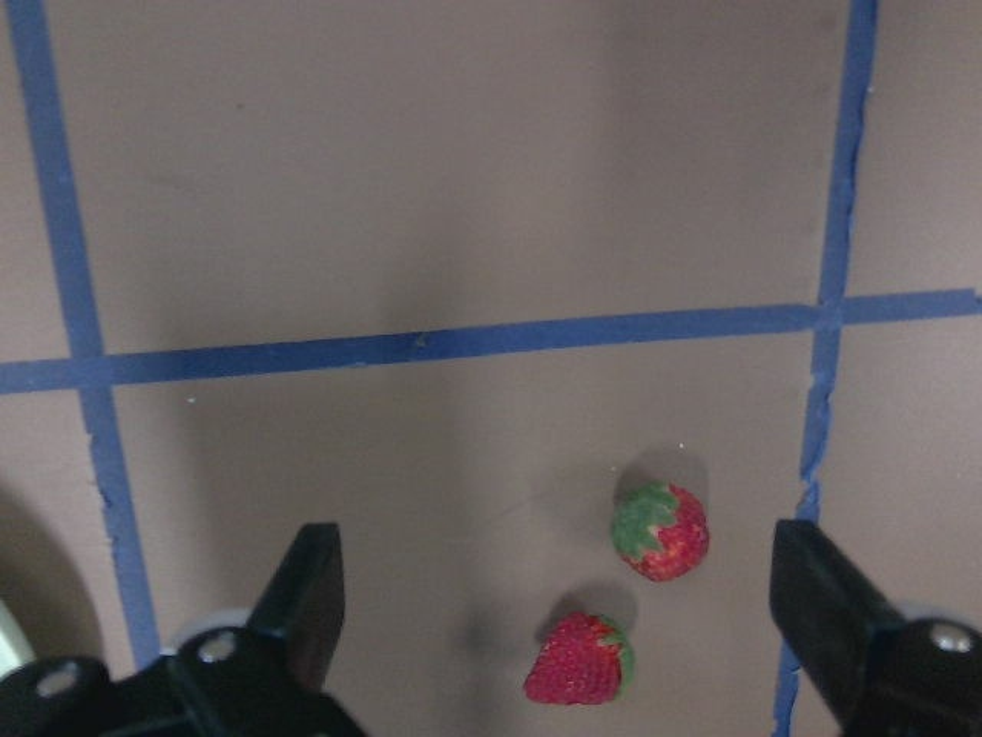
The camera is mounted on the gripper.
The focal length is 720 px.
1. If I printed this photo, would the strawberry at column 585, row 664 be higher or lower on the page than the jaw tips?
lower
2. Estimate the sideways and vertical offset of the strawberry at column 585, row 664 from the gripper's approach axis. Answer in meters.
0.015 meters to the right, then 0.077 meters down
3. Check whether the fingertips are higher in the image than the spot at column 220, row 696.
yes
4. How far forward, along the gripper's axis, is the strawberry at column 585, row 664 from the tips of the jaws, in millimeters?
68 millimeters
